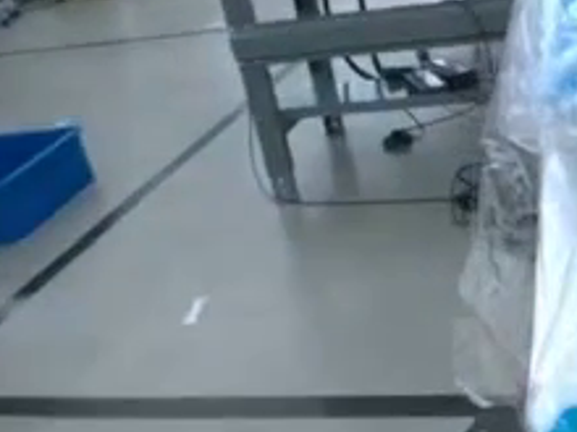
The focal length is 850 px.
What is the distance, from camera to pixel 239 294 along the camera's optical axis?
2269 mm

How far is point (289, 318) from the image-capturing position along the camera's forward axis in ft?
6.878

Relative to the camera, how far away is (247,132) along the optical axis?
340.9cm

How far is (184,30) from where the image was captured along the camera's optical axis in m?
5.147

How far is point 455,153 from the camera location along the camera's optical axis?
9.118 feet

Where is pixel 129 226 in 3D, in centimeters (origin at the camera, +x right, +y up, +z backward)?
(-47.6, -4.1, -285.3)

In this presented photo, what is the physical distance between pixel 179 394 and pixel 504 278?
6.170 feet

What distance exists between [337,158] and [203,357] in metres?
1.125

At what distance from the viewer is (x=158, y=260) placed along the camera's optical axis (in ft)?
8.416

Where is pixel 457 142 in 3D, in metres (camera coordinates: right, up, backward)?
(0.572, 0.248, -2.842)

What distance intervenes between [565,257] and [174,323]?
84.77 inches

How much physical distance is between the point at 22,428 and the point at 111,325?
39.6 centimetres

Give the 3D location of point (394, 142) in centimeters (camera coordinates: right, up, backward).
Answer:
(37.5, 25.2, -296.3)

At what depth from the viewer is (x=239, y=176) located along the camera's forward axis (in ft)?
9.886

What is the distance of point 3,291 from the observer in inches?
103.38

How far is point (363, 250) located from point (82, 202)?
119.9 cm

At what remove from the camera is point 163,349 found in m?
2.118
